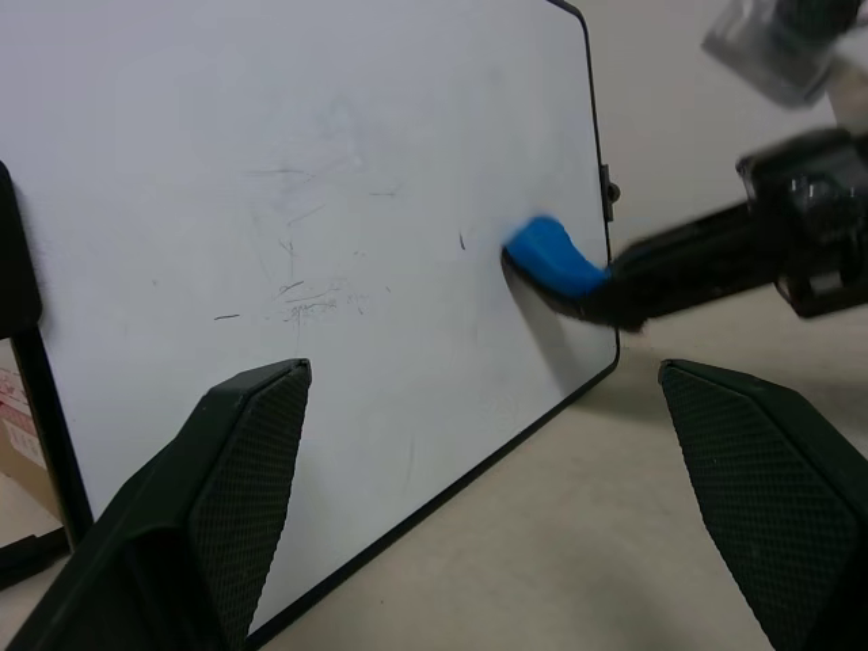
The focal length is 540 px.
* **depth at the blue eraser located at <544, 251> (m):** 0.21
